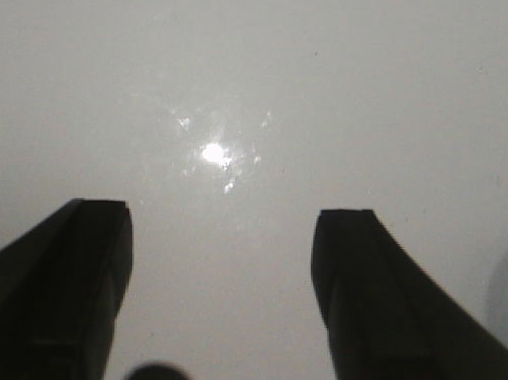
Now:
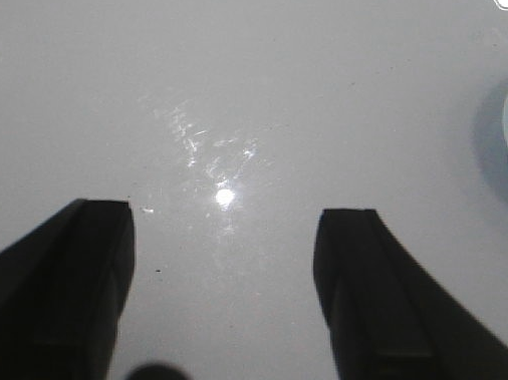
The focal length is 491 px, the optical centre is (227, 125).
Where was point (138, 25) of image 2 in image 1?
[132, 141]
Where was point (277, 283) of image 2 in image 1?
out of view
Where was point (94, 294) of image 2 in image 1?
on the gripper
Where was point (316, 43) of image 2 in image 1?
[323, 179]
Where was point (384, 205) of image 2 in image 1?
out of view
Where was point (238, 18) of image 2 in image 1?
[240, 138]
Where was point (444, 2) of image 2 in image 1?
[457, 131]
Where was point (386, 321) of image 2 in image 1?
on the gripper
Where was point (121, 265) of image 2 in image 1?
on the gripper
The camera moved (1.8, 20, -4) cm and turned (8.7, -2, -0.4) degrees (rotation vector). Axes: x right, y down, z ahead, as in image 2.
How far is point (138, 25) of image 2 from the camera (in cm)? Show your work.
Match in image 1: (132, 141)
Lens distortion: small
Corrected for the turn = (132, 141) rotated by (-8.7, 2, 0.4) degrees = (148, 216)
Shift in y = 216 - 25 = 191 px
Pixels from centre = 216 - 125 = 91 px
Depth = (focal length × move down - pixels from centre × move ahead) / shift = (491 × 20 - 91 × (-4)) / 191 = (9820 - (-364)) / 191 = 10184 / 191 = 53.3 cm
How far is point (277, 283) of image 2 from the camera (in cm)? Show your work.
Match in image 1: out of view, so can't triangulate
Depth ≈ 34.4 cm
